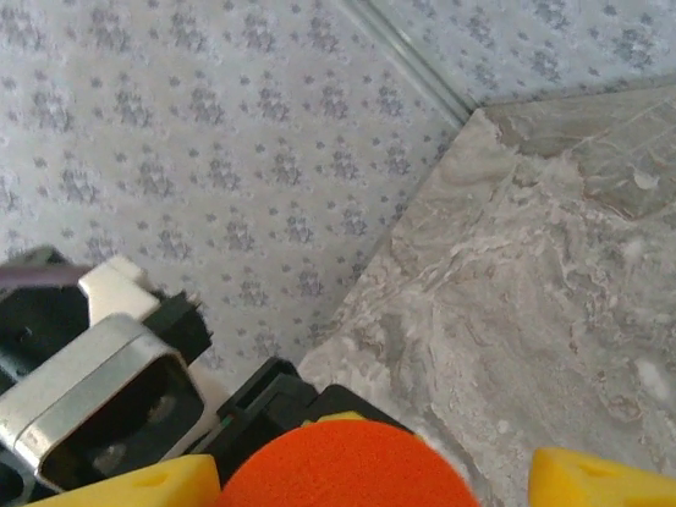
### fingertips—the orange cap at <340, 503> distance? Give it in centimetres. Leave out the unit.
1.3

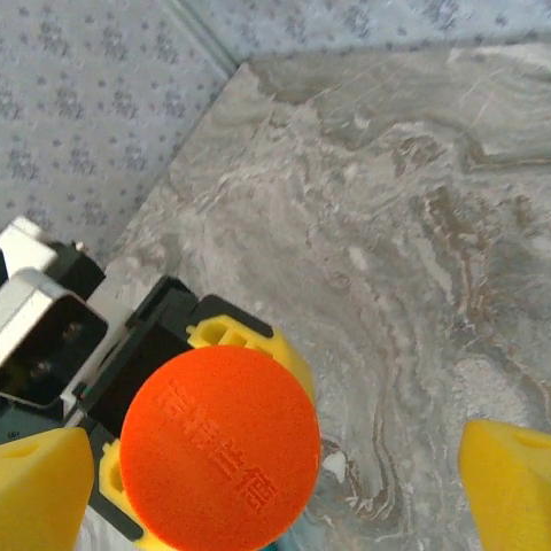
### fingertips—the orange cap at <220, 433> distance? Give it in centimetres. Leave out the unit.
2.1

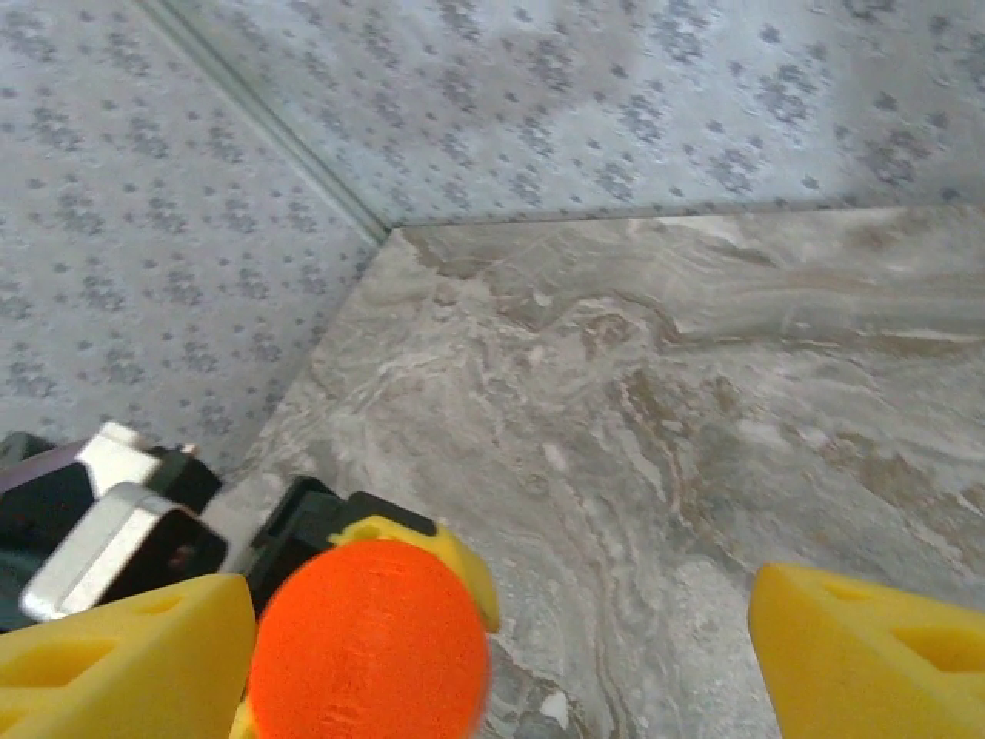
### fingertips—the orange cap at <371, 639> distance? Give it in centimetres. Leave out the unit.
4.7

